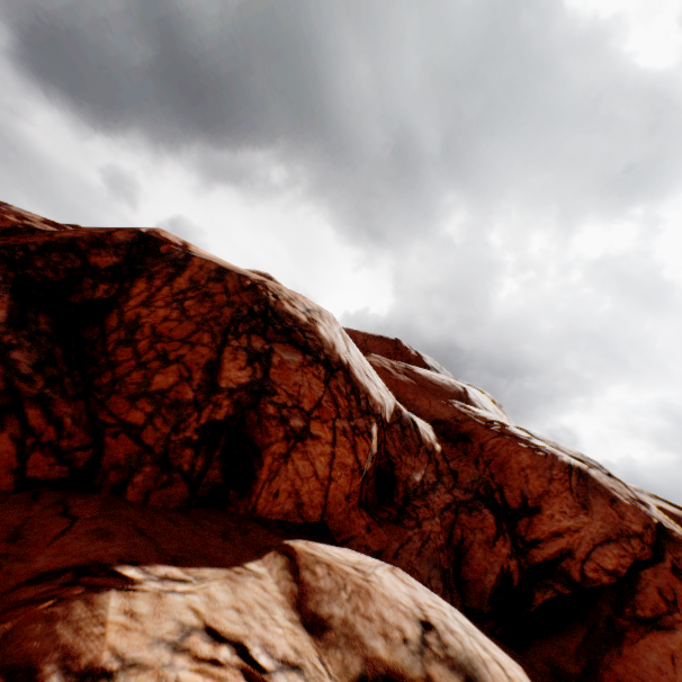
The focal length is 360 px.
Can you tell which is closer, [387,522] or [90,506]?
[90,506]

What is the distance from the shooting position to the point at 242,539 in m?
7.07

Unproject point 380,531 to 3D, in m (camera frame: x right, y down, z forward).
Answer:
(1.14, 5.42, 10.09)

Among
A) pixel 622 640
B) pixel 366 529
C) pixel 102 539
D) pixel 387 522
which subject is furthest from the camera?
pixel 622 640

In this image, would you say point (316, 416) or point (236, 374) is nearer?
point (236, 374)

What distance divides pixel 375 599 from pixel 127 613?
3954mm

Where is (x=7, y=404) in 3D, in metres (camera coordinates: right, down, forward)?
(-5.97, 1.15, 6.56)

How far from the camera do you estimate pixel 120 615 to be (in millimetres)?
4315

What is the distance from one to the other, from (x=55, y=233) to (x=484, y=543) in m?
16.2

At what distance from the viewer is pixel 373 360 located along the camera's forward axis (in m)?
21.3

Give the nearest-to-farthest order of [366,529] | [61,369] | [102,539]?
1. [102,539]
2. [61,369]
3. [366,529]

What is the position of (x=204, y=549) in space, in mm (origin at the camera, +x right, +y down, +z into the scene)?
(-2350, 3612, 6208)

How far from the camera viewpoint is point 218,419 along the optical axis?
7788 mm

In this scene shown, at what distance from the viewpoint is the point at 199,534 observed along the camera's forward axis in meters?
6.57

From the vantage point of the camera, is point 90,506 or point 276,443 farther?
point 276,443

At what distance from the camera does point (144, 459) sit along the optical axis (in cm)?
690

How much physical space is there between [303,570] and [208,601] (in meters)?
2.01

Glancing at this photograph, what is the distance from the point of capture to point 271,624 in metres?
5.33

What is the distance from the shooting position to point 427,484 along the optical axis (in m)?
12.2

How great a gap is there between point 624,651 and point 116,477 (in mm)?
16829

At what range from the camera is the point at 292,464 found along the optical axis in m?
8.63

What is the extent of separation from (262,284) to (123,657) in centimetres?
827

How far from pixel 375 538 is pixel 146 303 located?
864cm
